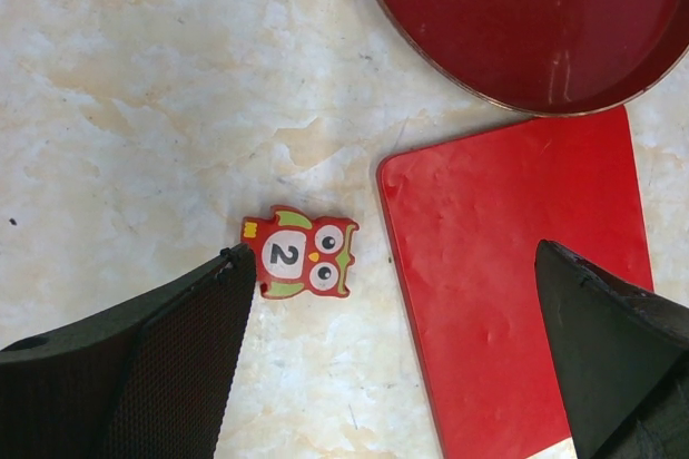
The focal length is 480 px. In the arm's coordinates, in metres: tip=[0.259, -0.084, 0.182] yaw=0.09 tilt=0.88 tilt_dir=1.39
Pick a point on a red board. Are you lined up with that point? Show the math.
Red board: at (527, 183)
Spot straight below the gripper: (314, 213)
Gap right in the picture ~ 0.150 m
Gap up in the picture ~ 0.020 m
Picture right, in the arm's axes = (cos(yaw), sin(yaw)) = (cos(0.09), sin(0.09)) = (0.996, 0.090)
Picture up, in the arm's axes = (-sin(yaw), cos(yaw)) = (-0.090, 0.996)
Move = gap right * picture right + gap up * picture up = 0.150 * (0.996, 0.090) + 0.020 * (-0.090, 0.996) = (0.148, 0.033) m
Goal = tip + move = (0.259, -0.084) + (0.148, 0.033) = (0.407, -0.051) m
Distance to move = sqrt(0.148**2 + 0.033**2) = 0.152 m
Lined up (within 0.02 m)? 0.152 >= 0.02, so no
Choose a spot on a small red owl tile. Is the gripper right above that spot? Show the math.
Small red owl tile: at (299, 246)
Spot straight below the gripper: (314, 213)
Gap right in the picture ~ -0.012 m
Gap up in the picture ~ -0.019 m
Picture right, in the arm's axes = (cos(yaw), sin(yaw)) = (cos(0.09), sin(0.09)) = (0.996, 0.090)
Picture up, in the arm's axes = (-sin(yaw), cos(yaw)) = (-0.090, 0.996)
Move = gap right * picture right + gap up * picture up = -0.012 * (0.996, 0.090) + (-0.019) * (-0.090, 0.996) = (-0.010, -0.020) m
Goal = tip + move = (0.259, -0.084) + (-0.010, -0.020) = (0.249, -0.104) m
Distance to move = sqrt((-0.010)**2 + (-0.020)**2) = 0.022 m
Lined up (within 0.02 m)? 0.022 >= 0.02, so no
